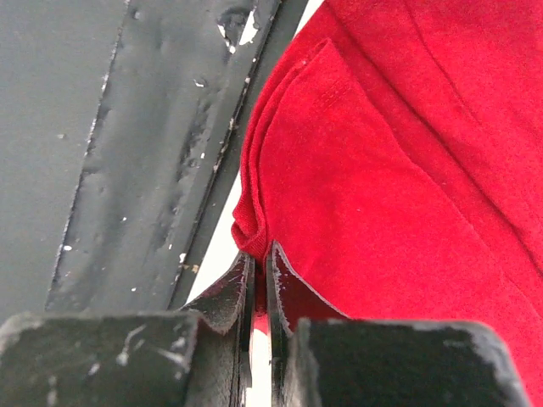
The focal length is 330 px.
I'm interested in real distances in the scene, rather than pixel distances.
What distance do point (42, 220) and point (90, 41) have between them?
0.090 m

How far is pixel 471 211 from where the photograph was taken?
192mm

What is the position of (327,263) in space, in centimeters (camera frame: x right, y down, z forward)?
(3.1, 3.1, 18.4)

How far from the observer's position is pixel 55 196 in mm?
164

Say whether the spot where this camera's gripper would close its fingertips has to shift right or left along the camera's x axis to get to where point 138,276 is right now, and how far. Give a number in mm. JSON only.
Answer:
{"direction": "left", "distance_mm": 70}

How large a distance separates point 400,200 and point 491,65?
83mm

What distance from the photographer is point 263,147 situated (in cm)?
15.7

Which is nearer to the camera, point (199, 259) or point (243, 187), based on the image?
point (243, 187)

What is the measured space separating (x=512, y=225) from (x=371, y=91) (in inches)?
4.64

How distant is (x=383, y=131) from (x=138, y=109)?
123 millimetres

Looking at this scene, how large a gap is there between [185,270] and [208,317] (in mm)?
119

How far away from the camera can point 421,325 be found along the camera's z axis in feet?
0.111

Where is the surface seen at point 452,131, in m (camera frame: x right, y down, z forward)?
(0.097, -0.040, 0.177)

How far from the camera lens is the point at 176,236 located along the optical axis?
18.0cm

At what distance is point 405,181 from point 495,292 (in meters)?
0.096

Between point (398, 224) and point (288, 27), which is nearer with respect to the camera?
point (288, 27)

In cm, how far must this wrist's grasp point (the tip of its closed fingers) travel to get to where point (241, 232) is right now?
1.3

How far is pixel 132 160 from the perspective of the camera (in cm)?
16.5

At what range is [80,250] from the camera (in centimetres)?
17.4

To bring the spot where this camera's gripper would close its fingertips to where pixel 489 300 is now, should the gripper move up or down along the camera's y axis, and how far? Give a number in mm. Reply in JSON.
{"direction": "down", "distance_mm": 38}

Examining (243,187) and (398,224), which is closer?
(243,187)

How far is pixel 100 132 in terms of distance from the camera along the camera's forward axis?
0.159m

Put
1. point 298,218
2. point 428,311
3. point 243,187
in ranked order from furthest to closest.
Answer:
1. point 428,311
2. point 298,218
3. point 243,187

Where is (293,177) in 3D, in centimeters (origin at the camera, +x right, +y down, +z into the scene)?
(1.2, -1.5, 17.1)

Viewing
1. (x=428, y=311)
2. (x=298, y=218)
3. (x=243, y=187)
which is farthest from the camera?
(x=428, y=311)

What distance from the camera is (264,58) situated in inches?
6.38

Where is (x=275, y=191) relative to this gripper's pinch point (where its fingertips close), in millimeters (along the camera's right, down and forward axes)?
(6, -28, 17)
